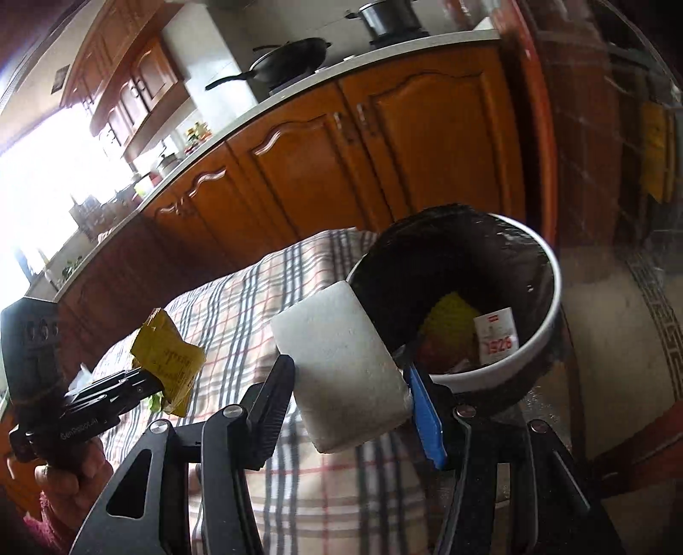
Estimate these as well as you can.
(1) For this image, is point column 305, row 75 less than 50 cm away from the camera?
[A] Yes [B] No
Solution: B
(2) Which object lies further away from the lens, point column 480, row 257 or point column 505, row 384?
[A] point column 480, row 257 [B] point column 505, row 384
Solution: A
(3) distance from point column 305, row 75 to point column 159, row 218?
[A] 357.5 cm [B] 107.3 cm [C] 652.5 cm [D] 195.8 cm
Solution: B
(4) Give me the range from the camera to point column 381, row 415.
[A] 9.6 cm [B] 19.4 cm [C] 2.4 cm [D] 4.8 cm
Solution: A
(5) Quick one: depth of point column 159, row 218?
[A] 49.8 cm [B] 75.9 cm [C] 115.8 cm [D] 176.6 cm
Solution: C
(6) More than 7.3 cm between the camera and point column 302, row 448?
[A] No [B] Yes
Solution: B
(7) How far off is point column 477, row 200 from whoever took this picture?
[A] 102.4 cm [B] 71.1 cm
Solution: B
